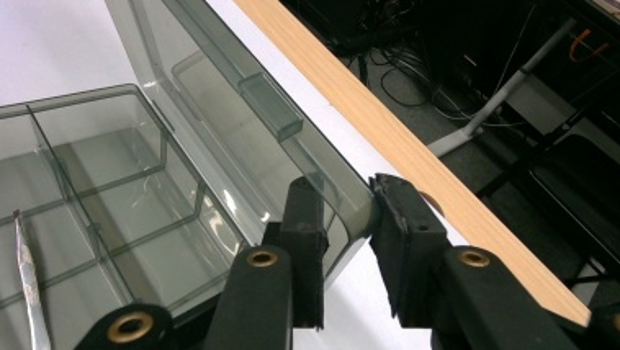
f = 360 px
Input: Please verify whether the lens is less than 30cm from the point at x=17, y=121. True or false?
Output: true
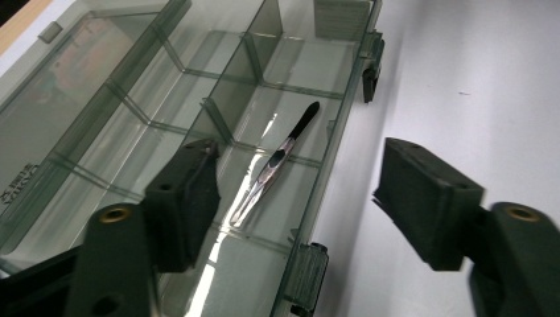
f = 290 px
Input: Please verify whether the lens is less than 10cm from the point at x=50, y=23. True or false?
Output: false
